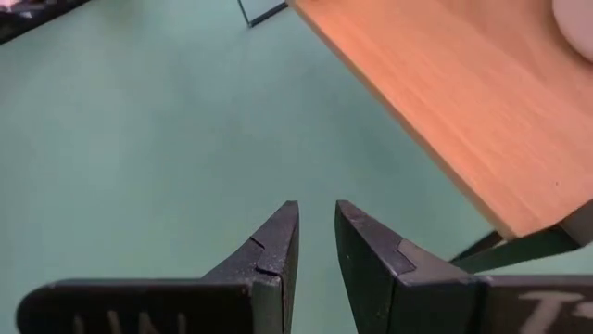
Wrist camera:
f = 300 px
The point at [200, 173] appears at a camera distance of thirty-seven centimetres.
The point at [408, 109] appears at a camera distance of nineteen centimetres.
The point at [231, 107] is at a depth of forty centimetres.
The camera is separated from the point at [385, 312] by seven centimetres.
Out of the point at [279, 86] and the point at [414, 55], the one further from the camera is the point at [279, 86].
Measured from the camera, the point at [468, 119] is eighteen centimetres away.
